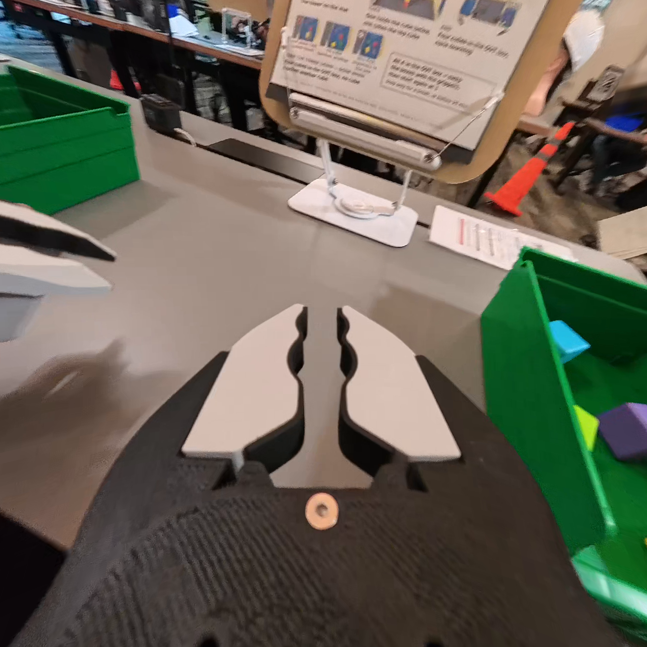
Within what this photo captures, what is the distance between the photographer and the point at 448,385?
0.084 m

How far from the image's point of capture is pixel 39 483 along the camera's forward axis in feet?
0.586

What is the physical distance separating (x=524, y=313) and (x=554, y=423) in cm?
11.7

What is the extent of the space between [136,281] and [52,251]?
0.121m

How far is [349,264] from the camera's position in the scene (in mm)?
404

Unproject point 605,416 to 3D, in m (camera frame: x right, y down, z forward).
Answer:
(0.280, 0.092, 0.270)

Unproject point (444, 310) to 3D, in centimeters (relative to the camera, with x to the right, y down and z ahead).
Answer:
(16.5, -1.7, 36.9)

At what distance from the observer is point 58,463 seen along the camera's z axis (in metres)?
0.188

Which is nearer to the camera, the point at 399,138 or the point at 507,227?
the point at 399,138

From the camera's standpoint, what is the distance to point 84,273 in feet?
0.543

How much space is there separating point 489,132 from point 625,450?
1.195 feet

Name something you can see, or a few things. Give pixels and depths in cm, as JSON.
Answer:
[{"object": "green bin", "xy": [525, 402], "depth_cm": 21.3}, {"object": "sheet", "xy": [490, 241], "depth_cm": 53.3}, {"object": "stand", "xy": [353, 213], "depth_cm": 49.3}, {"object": "table", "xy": [217, 245], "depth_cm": 37.7}]

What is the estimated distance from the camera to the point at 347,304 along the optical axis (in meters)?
0.345

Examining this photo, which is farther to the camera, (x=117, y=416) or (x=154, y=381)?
(x=154, y=381)

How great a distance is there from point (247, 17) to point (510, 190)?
2405 mm

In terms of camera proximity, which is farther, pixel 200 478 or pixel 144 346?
pixel 144 346

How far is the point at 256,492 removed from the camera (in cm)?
5.3

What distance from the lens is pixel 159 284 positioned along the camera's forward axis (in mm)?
311
